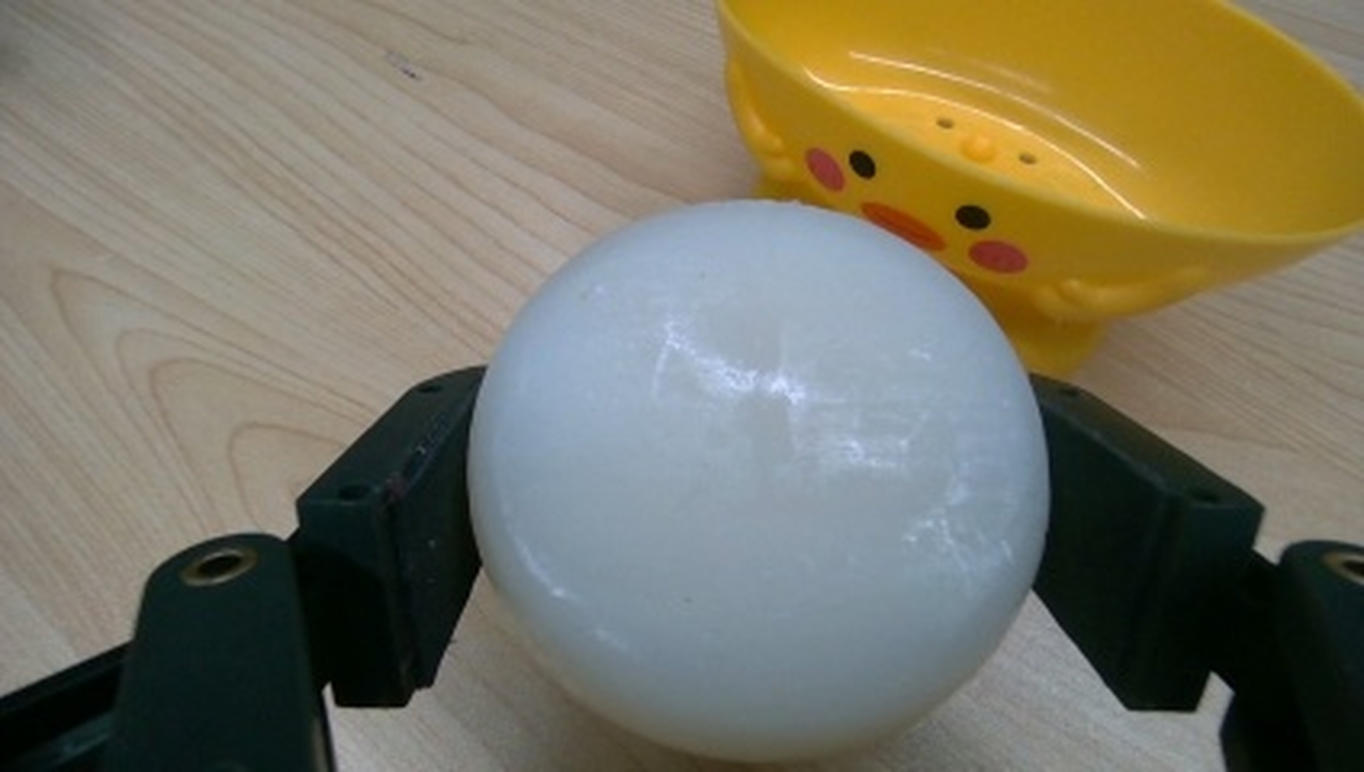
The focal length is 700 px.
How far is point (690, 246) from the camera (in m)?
0.079
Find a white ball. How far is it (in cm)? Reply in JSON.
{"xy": [760, 451], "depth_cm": 6.9}
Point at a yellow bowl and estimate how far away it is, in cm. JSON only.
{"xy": [1105, 149], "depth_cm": 15.5}
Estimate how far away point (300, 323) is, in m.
0.168
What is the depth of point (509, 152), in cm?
19.6
